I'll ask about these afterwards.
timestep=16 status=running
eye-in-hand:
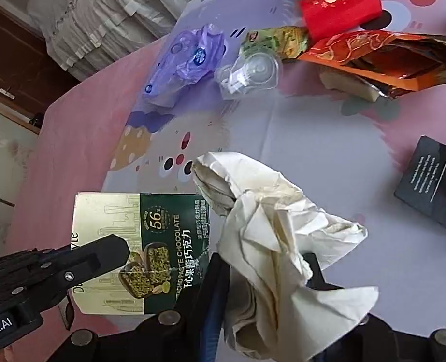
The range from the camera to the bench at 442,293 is 16.5 cm.
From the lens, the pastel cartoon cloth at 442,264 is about 17.4 cm away.
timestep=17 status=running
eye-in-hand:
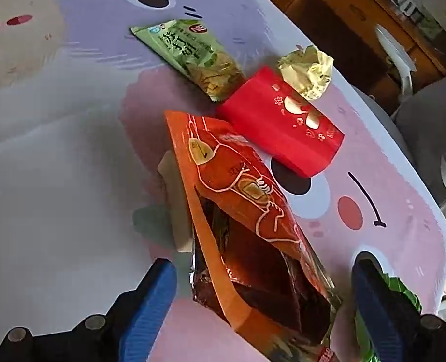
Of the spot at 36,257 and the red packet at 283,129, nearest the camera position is the spot at 36,257.
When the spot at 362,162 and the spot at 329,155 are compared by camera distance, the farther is the spot at 362,162.
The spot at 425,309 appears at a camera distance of 26.8 cm.
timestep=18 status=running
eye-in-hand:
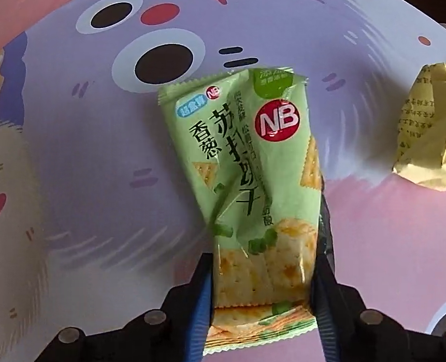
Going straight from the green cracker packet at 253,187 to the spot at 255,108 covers 3.3 cm.
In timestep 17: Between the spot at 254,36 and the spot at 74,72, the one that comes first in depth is the spot at 74,72.
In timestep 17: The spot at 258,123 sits 22.8 cm from the camera.
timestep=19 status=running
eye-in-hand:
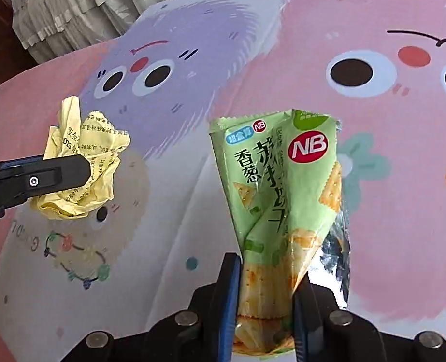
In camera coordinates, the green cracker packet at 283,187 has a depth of 11.3 cm.
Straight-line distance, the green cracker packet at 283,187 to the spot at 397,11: 34.9 cm.
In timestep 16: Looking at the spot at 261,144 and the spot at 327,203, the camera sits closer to the spot at 327,203.
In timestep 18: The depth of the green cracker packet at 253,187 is 11.7 cm.
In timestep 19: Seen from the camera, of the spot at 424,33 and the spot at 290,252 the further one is the spot at 424,33.
